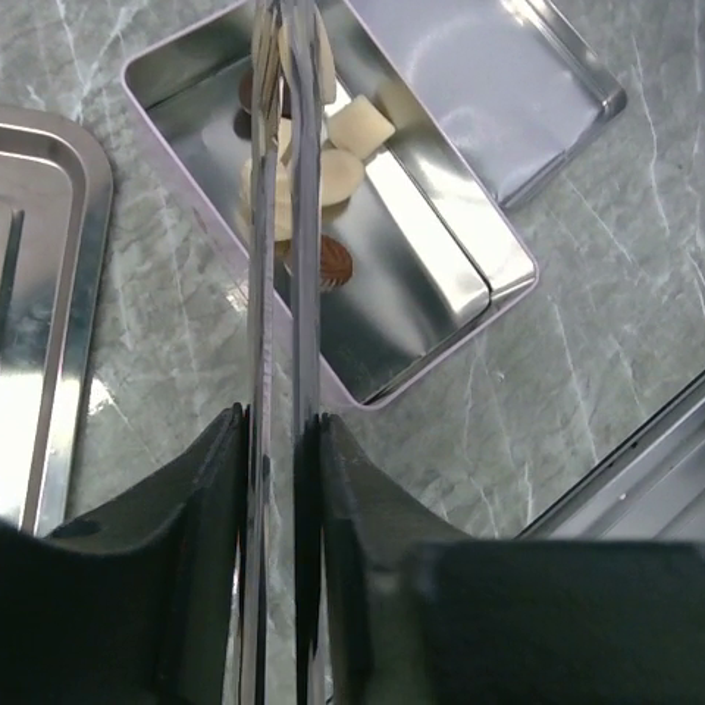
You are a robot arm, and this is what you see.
From the camera's view, which side of the lid located at (501, 88) should you push, right or left, to slide it toward the chocolate located at (347, 127)?
Answer: right
If the photo were cut along a vertical line running between the lid located at (501, 88) and the chocolate located at (347, 127), which piece would hold the chocolate located at (347, 127), the right or left one?
Answer: left
